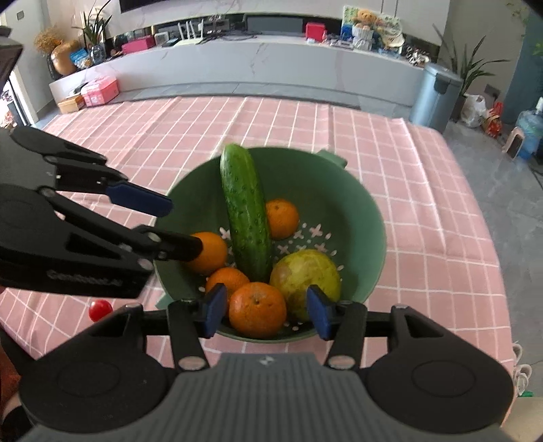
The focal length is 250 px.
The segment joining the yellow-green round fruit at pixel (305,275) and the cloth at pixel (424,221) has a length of 0.222 m.
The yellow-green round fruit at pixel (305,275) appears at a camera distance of 0.194 m.
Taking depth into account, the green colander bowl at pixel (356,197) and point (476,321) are 0.220 m apart.
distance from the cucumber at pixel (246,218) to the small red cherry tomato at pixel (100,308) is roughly 0.181 m
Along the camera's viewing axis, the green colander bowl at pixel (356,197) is 0.234 m out.
